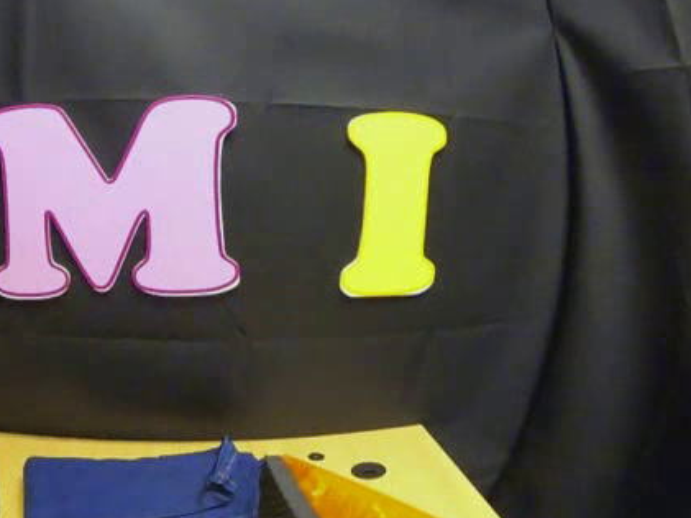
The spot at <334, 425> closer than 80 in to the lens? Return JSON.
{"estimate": true}
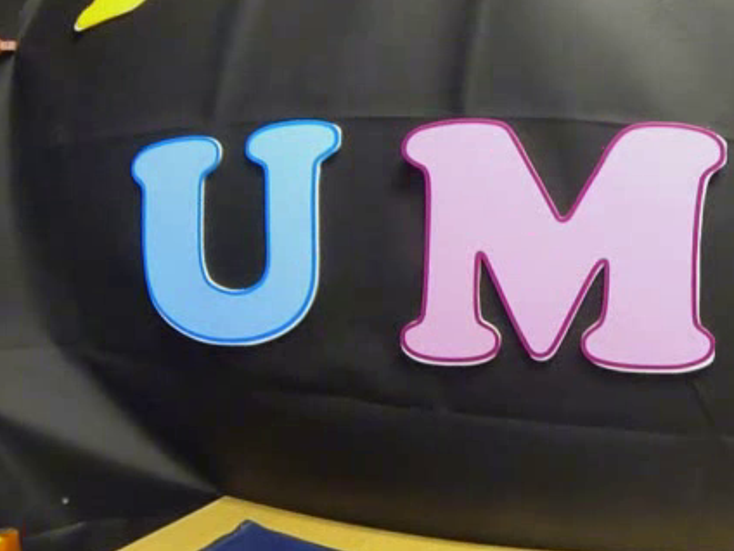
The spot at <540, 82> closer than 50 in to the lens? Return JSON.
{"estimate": true}
